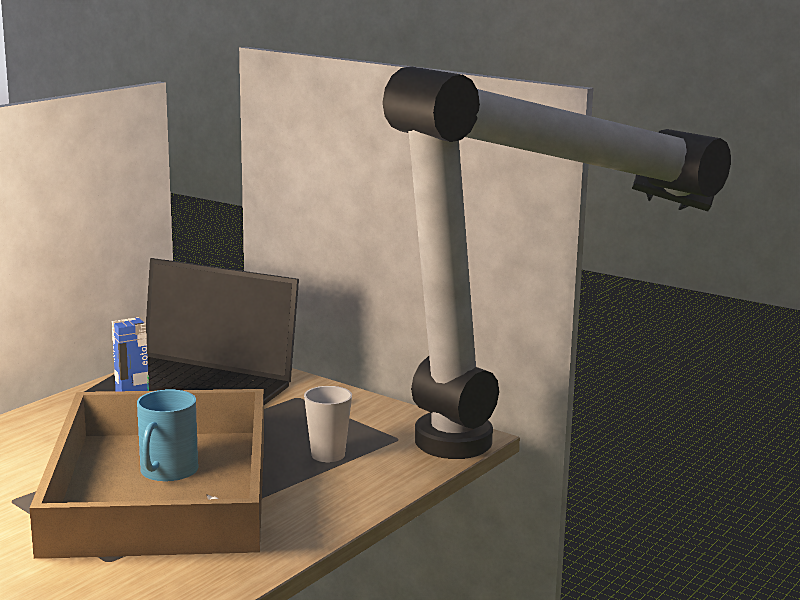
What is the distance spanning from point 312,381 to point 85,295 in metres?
0.452

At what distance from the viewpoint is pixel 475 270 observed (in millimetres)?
2243

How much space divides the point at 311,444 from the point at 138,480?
0.271m

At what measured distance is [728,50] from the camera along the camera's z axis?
4.866m

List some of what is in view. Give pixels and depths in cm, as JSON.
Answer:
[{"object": "mug", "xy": [167, 435], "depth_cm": 188.9}, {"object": "box", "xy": [130, 355], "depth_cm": 206.3}]

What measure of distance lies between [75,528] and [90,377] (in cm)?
74.8

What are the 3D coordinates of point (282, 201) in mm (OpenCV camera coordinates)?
(-229, -192, 2479)

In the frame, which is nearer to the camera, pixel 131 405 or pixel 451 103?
pixel 451 103

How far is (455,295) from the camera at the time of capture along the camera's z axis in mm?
1931

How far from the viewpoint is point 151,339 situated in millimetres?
2374

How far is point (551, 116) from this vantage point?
1909 mm

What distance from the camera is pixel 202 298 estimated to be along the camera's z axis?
232.6 cm

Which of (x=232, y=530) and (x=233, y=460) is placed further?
(x=233, y=460)

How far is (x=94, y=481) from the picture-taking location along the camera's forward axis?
6.257ft

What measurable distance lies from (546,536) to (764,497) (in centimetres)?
136.3

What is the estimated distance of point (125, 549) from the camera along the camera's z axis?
5.585ft

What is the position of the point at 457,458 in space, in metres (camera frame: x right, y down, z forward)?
(0.091, 0.250, 2.007)

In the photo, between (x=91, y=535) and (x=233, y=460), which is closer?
(x=91, y=535)
